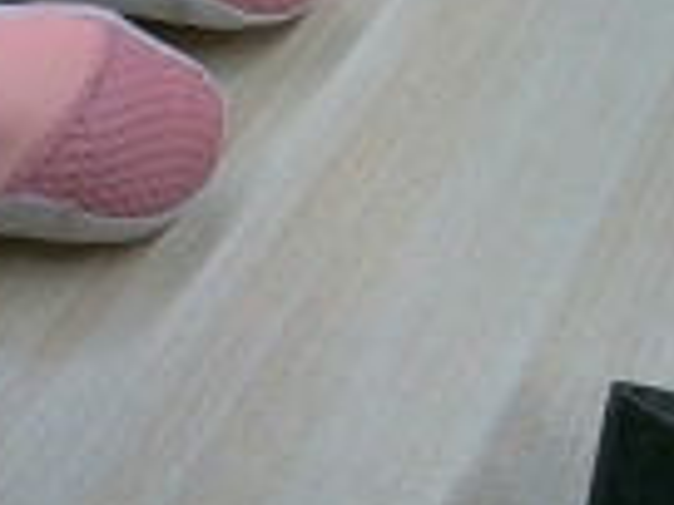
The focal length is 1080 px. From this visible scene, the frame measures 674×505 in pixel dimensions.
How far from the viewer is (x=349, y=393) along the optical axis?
0.377 feet

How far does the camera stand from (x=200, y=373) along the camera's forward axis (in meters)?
0.112

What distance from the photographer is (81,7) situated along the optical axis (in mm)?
109

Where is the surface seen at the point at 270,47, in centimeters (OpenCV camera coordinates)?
(-0.9, -2.6, 14.1)

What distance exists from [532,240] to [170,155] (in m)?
0.044

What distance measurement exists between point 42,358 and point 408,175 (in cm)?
4.9

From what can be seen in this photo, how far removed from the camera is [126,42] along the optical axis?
0.109 metres

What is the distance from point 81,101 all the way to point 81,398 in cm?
3.0

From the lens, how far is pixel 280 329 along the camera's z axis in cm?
11.7

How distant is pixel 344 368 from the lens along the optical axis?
11.6cm

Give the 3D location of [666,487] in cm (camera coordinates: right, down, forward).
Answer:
(2.4, 1.8, 8.6)

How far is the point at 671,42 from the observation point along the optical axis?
155 millimetres

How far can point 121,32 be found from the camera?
109mm

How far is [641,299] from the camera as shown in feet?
0.426

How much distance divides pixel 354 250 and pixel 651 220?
0.115 feet

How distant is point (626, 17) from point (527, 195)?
1.36 inches

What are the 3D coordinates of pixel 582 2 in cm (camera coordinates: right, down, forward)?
(3.0, -3.2, 15.6)

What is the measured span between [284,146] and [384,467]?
0.137ft
